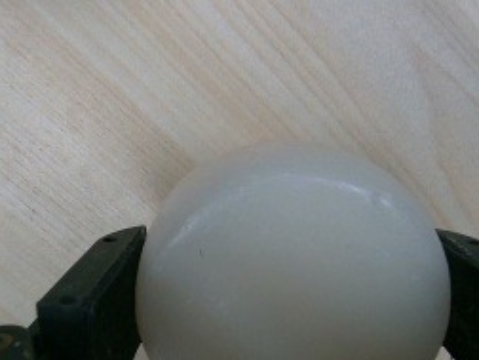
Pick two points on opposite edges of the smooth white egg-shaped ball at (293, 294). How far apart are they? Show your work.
Physical size ≈ 6.2 cm
Edge pixels: (137, 294), (449, 294)
Apparent size = 449 - 137 = 312 px
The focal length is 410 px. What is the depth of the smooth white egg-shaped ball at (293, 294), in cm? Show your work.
Depth = focal length · physical size / apparent size = 410 · 6.2 / 312 = 8.1 cm
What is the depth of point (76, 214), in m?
0.134
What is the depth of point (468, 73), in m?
0.126
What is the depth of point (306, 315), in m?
0.077
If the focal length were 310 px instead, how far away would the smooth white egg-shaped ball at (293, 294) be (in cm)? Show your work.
Depth = focal length · physical size / apparent size = 310 · 6.2 / 312 = 6.2 cm
